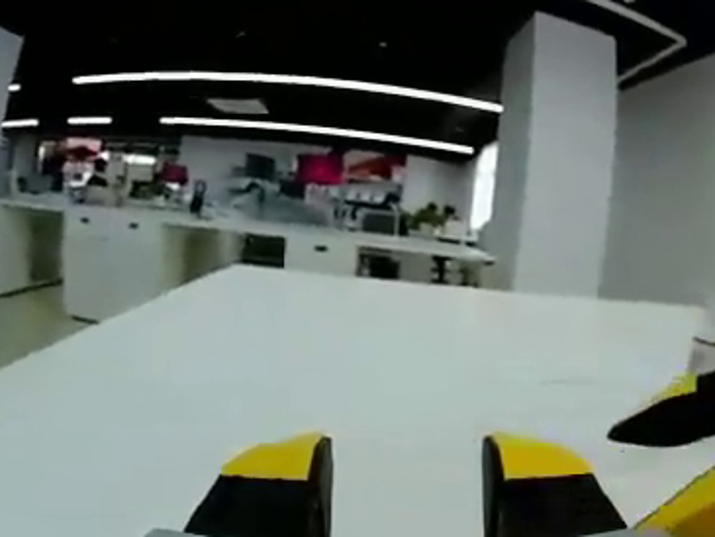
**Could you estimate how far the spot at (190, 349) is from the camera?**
39.0 centimetres

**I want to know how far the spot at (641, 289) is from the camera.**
296.7 centimetres

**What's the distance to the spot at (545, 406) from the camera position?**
33.1 centimetres

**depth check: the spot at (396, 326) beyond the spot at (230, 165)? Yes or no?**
no

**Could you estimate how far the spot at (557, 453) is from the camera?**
8.5 centimetres

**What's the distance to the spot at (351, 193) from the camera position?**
444.8 centimetres

